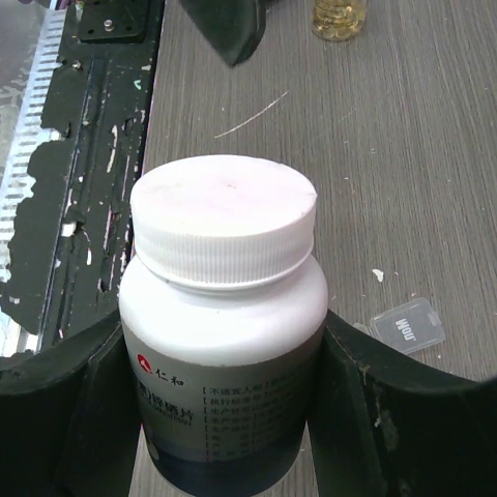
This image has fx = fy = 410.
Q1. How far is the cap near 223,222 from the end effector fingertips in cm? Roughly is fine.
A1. approximately 8cm

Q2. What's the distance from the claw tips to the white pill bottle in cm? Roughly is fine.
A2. approximately 7cm

